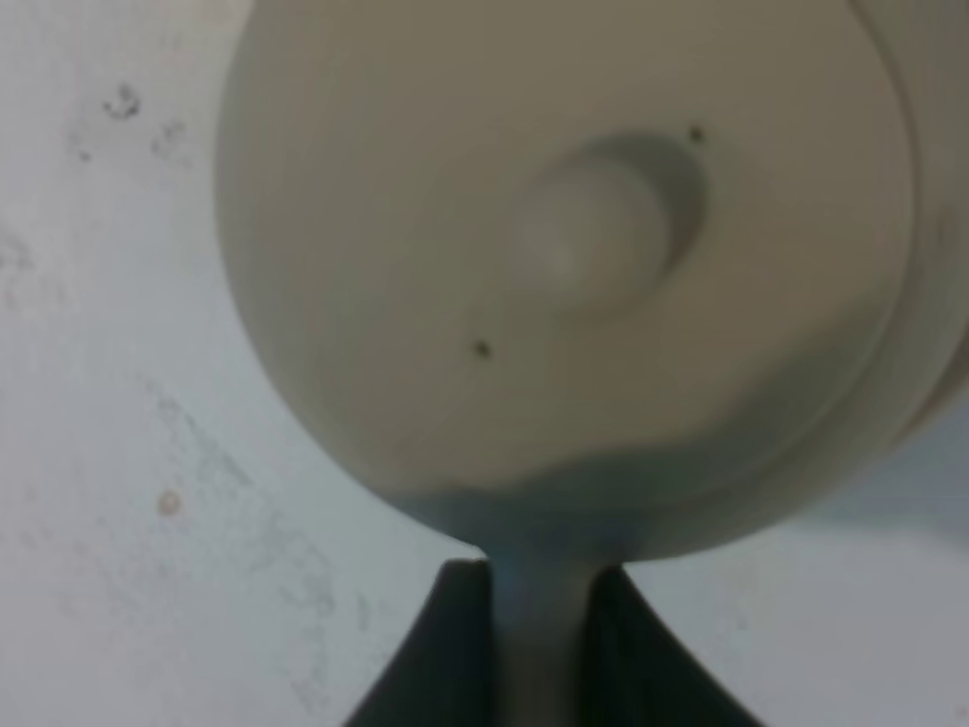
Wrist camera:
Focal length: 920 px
<question>Gripper needs to face the lidded teapot at (576,273). What's the shift across and up/down? Answer in metres. No need to be exact.</question>
<answer>right: 0.01 / up: 0.04</answer>
<question>distance from camera to the lidded teapot at (576,273)? Answer in metres. No need to be exact. Number only.</question>
<answer>0.10</answer>
